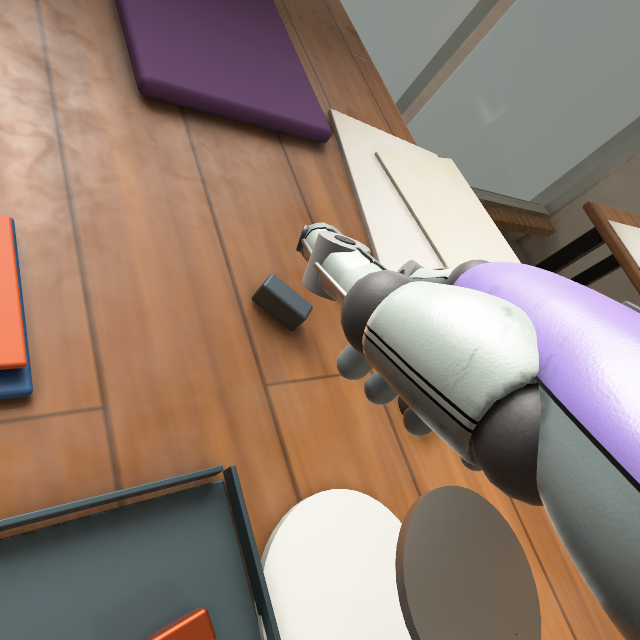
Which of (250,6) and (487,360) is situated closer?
(487,360)

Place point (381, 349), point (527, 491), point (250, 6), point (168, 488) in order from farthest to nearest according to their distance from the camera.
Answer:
1. point (250, 6)
2. point (168, 488)
3. point (381, 349)
4. point (527, 491)

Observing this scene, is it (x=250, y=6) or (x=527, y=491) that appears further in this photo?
(x=250, y=6)

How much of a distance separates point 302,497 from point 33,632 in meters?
0.174

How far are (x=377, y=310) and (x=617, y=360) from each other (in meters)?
0.048

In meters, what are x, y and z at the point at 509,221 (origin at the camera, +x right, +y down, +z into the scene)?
(0.893, -0.464, 2.214)

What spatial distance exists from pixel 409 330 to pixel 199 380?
27.7cm

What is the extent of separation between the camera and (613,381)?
0.215 ft

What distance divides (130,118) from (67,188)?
11.5 centimetres

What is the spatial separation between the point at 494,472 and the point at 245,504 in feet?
0.833

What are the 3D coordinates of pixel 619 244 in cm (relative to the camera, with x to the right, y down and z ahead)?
(80.2, -20.2, 125.8)

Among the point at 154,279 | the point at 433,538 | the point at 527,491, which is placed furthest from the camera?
the point at 154,279

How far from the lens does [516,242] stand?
2753 mm

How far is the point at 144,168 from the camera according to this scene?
41.9cm

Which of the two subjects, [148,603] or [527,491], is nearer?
[527,491]

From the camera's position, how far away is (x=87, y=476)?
0.277m

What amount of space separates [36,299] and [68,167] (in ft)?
0.415

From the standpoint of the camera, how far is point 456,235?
25.88 inches

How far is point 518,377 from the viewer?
0.078m

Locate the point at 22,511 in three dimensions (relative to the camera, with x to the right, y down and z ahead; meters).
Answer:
(-0.160, 0.103, 0.252)

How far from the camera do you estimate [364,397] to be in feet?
1.411

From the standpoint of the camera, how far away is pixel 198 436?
326mm

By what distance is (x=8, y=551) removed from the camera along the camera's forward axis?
23.8cm
